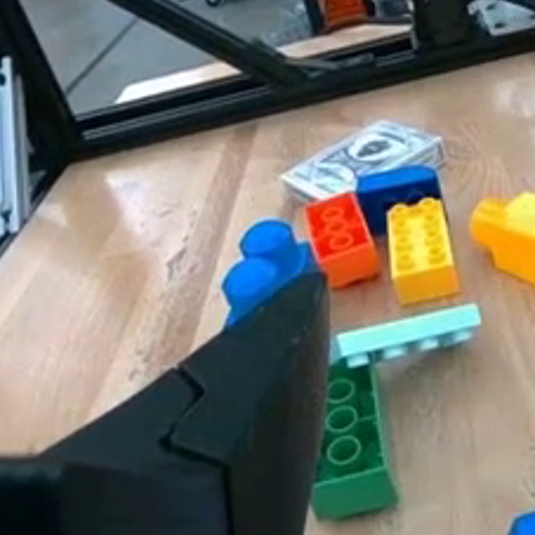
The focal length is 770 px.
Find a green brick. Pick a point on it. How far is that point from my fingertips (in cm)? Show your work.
Where the fingertips would meet: at (446, 299), depth ≈ 10.9 cm
Green brick: at (354, 470), depth ≈ 28.0 cm
Forward = object depth - fingertip depth = 28.0 - 10.9 = 17.1 cm
Right of the fingertips ≈ -1.7 cm
Down from the fingertips ≈ 9.2 cm
Total distance = √(forward² + right² + down²) = √(17.1² + (-1.7)² + 9.2²) = 19.5 cm
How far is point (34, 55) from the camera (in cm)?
64.6
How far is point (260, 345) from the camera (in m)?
0.080
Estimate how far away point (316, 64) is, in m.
0.662
